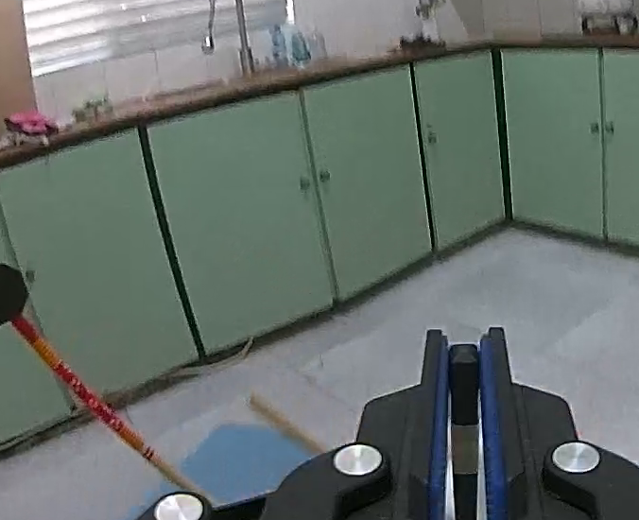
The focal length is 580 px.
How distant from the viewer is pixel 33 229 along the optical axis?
54.28 inches

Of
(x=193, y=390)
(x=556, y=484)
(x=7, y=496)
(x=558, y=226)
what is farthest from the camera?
(x=558, y=226)

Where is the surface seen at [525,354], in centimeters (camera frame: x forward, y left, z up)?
(152.0, -55.6, -26.8)

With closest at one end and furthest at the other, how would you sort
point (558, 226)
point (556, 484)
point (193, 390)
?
point (556, 484), point (193, 390), point (558, 226)

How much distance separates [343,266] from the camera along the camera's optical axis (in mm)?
1907

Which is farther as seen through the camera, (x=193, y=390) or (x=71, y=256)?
(x=193, y=390)

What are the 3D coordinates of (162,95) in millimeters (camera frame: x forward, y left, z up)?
(1950, 576, 556)

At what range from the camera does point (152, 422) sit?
155.9cm

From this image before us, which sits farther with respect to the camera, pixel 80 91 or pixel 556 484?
pixel 80 91

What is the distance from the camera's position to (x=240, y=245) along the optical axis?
170.1cm

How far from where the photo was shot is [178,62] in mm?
1993

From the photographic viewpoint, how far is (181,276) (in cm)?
163.4

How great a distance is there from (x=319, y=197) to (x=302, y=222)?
9.8cm

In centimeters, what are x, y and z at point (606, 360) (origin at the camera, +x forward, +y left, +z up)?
(139.5, -74.5, -28.5)

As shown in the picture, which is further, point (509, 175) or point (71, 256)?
point (509, 175)

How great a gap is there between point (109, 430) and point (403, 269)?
115.2 cm

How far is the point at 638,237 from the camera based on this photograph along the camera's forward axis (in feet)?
6.000

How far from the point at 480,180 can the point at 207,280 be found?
45.33 inches

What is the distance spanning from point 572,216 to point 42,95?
198.3cm

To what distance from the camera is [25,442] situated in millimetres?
1502

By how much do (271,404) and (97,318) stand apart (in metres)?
0.530

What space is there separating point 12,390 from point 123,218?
58.3 centimetres

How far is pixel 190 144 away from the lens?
1549mm
